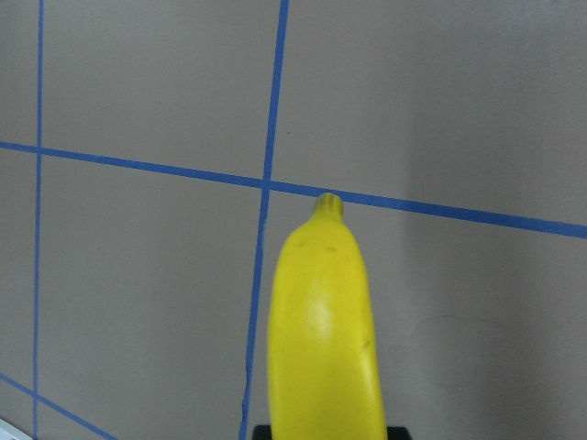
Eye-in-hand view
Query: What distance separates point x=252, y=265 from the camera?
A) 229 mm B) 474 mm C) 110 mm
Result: B
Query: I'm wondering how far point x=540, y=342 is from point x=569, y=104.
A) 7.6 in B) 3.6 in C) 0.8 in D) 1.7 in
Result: A
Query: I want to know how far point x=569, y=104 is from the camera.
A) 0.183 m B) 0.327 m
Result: B
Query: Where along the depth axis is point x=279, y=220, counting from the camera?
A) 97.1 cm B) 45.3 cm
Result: B
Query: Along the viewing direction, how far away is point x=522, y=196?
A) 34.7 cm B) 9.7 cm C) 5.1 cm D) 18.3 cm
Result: A
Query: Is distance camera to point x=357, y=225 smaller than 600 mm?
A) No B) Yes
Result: B
